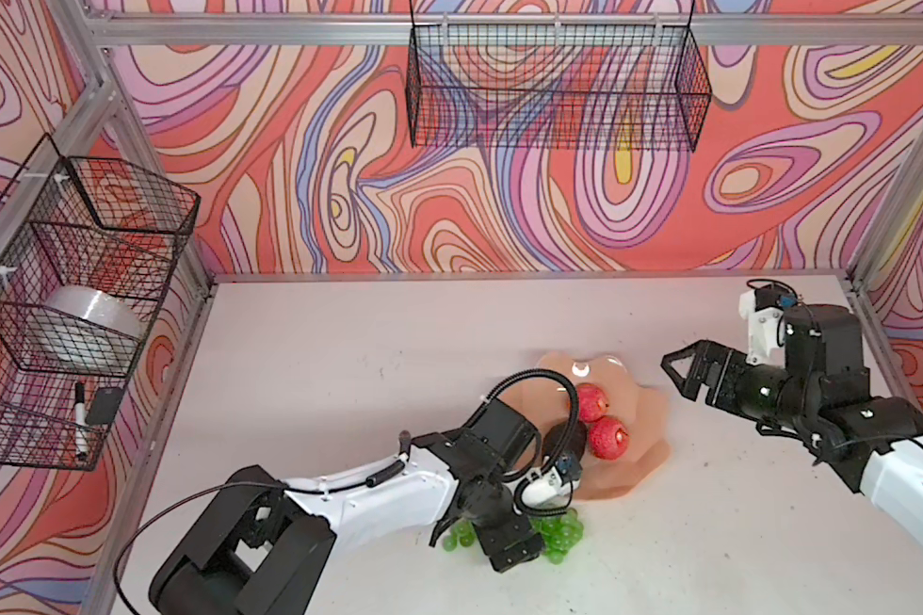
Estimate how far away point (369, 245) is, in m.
1.23
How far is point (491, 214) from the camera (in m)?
1.19
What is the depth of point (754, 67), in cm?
100.1
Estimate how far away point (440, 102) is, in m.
1.03
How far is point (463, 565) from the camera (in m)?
0.91
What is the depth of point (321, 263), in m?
1.25
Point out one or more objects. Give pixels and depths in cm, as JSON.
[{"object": "silver tape roll", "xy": [117, 319], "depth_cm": 74.5}]
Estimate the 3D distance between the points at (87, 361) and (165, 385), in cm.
39.9
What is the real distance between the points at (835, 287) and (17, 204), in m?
1.24
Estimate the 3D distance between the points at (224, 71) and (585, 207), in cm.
59.3
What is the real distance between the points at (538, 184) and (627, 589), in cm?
64.3
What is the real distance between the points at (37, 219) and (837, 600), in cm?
107.0
